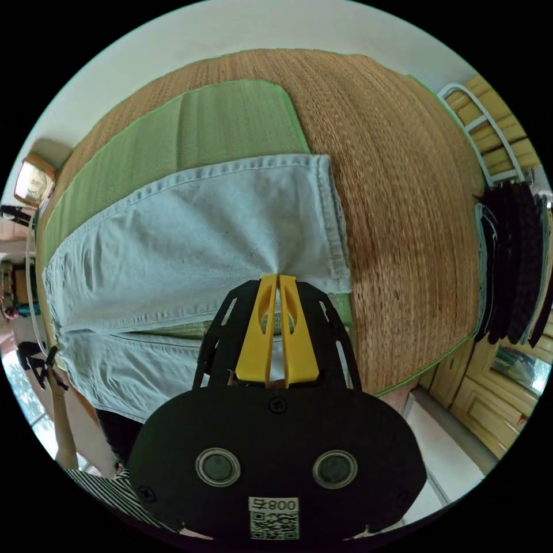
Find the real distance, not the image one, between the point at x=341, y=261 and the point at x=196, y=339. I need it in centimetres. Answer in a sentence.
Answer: The distance of the point at x=341, y=261 from the point at x=196, y=339 is about 26.5 centimetres.
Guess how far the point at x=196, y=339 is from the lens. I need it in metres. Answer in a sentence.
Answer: The point at x=196, y=339 is at a depth of 0.240 metres.
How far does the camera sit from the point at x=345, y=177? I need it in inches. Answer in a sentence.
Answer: From where the picture was taken, the point at x=345, y=177 is about 8.8 inches away.
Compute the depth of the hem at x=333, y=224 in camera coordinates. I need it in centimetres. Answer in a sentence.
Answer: In this image, the depth of the hem at x=333, y=224 is roughly 22.6 centimetres.
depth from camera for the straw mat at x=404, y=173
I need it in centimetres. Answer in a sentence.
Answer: The distance from the camera to the straw mat at x=404, y=173 is 22.0 centimetres.
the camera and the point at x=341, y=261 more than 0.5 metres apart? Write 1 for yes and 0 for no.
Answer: 0
